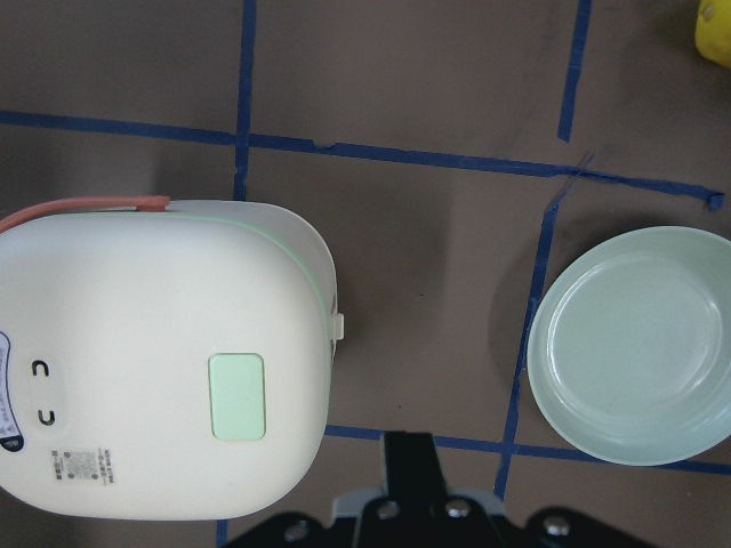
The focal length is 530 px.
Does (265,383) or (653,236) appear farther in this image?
(653,236)

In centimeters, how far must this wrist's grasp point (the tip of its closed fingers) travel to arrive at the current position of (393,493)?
3.9

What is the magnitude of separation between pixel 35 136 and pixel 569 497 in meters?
0.535

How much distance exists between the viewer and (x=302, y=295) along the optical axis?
258mm

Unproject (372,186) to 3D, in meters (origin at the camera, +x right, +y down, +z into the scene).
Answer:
(0.000, -0.065, 0.411)

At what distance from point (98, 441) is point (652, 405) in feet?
1.343

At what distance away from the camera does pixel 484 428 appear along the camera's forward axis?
0.454 meters

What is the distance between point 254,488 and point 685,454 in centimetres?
35.7

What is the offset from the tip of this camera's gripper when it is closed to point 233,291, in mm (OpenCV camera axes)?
(-75, -50, 83)

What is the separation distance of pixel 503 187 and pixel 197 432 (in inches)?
11.06

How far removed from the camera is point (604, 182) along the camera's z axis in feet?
1.337

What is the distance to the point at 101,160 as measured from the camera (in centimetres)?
41.0

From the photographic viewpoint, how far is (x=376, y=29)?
0.387 metres

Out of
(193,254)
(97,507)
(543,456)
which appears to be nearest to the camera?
(193,254)

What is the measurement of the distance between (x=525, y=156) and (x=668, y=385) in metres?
0.223

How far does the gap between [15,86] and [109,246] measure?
0.255 metres

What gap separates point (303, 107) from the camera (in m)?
0.399

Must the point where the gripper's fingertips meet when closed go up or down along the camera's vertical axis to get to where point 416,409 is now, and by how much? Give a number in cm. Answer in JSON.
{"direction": "down", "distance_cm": 5.9}

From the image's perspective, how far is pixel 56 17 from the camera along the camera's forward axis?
38.9 centimetres

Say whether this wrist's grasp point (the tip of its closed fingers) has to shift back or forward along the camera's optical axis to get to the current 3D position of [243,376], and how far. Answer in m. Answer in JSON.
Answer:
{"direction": "forward", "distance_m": 0.089}

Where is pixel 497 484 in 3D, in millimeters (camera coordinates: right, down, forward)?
(110, 189, 464)

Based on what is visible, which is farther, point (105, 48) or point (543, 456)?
point (543, 456)

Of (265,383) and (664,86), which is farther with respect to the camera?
(664,86)

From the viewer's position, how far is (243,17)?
0.387 meters

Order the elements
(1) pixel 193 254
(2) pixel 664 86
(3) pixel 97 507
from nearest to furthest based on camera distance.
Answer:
1. (1) pixel 193 254
2. (3) pixel 97 507
3. (2) pixel 664 86

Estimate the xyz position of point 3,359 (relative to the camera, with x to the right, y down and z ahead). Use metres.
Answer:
(-0.171, 0.041, 0.244)

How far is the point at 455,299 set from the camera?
1.408 feet
